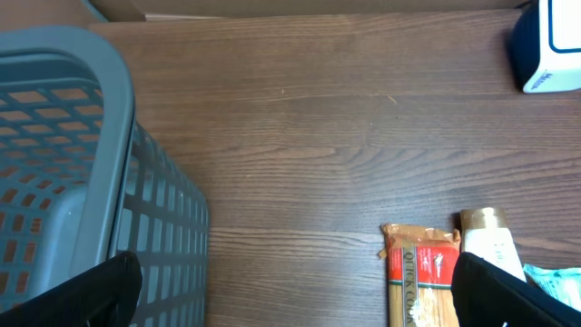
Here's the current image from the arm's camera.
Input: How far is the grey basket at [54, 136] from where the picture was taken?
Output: roughly 28.9 cm
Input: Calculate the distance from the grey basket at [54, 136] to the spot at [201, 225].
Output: roughly 17.9 cm
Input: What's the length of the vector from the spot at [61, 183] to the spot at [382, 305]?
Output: roughly 45.1 cm
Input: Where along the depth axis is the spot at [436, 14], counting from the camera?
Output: roughly 49.9 cm
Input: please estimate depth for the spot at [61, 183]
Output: roughly 39.1 cm
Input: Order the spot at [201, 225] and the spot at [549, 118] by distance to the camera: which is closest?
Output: the spot at [201, 225]
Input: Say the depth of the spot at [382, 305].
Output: roughly 37.1 cm
